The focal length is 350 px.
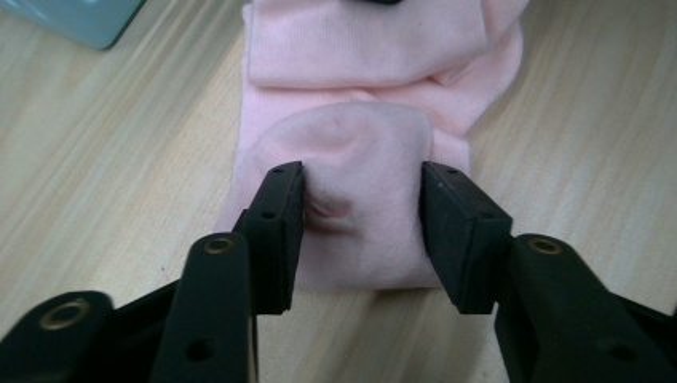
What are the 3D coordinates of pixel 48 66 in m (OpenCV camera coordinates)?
(-0.121, -0.052, 0.143)

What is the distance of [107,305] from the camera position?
55 millimetres

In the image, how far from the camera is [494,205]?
2.86 inches

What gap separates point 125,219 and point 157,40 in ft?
0.242

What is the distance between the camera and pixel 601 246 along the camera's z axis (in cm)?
10.4

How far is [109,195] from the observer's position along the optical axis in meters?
0.126

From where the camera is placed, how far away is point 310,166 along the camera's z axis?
94mm

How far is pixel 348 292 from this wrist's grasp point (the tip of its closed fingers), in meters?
0.031

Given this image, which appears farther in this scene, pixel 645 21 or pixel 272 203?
pixel 645 21

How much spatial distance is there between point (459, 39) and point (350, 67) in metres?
0.033

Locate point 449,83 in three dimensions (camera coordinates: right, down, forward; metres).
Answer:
(0.035, -0.034, 0.109)

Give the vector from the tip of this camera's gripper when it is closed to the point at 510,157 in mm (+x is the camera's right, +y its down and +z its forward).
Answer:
(47, -13, 2)

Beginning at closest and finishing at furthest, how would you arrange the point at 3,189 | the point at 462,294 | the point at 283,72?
the point at 462,294 < the point at 283,72 < the point at 3,189

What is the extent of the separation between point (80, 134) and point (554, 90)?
0.175 m

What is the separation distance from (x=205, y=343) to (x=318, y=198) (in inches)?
1.85

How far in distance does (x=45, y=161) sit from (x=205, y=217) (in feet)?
0.233

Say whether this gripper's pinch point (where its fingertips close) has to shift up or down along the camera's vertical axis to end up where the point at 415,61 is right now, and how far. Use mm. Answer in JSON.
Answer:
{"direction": "up", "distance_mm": 42}

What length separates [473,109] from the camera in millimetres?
112

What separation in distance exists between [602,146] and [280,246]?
10.9 cm

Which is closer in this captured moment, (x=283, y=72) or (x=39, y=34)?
(x=283, y=72)

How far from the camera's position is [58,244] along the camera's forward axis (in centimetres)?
12.3

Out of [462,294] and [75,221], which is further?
[75,221]

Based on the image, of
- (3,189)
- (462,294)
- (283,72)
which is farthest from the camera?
(3,189)

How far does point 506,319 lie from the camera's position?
0.221 feet

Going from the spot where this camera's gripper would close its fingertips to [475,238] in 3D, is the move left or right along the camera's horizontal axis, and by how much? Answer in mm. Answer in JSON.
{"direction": "right", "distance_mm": 17}

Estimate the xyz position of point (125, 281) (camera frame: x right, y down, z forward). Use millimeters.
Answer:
(-73, 31, 117)

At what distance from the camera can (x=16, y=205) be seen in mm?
129
